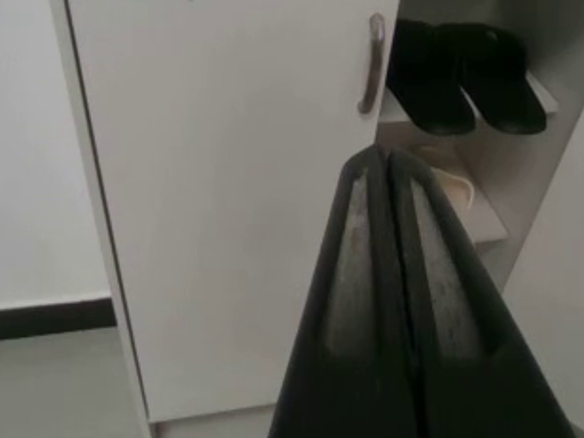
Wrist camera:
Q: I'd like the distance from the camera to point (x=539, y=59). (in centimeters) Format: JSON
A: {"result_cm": 65.7}
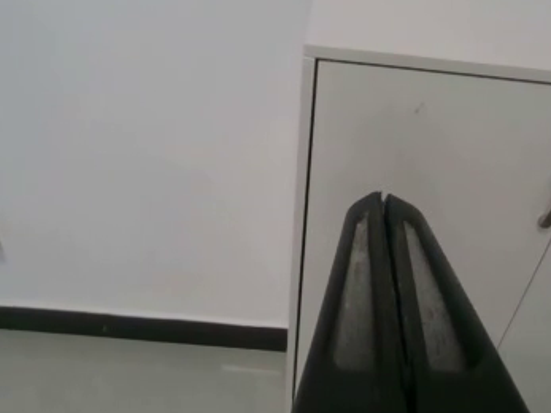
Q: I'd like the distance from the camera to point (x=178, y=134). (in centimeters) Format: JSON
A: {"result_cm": 73.5}
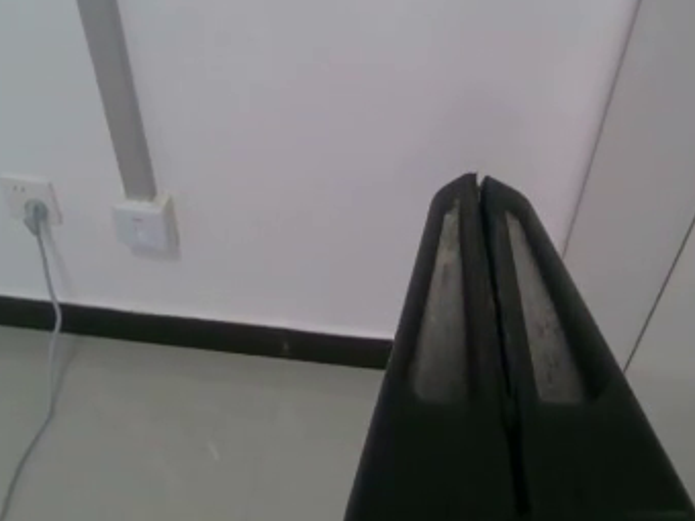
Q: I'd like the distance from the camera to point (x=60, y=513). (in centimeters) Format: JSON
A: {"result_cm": 89.1}
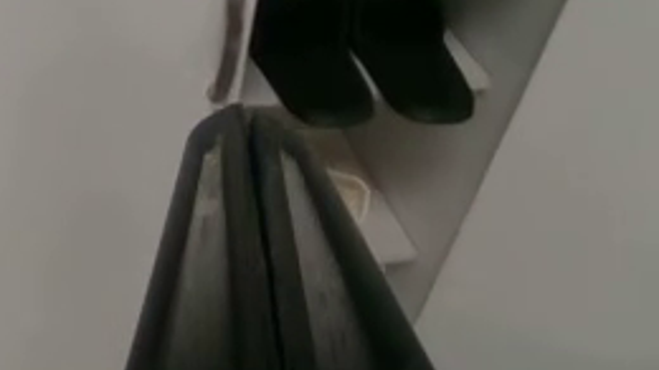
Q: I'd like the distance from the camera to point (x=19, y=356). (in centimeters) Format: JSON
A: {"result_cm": 55.4}
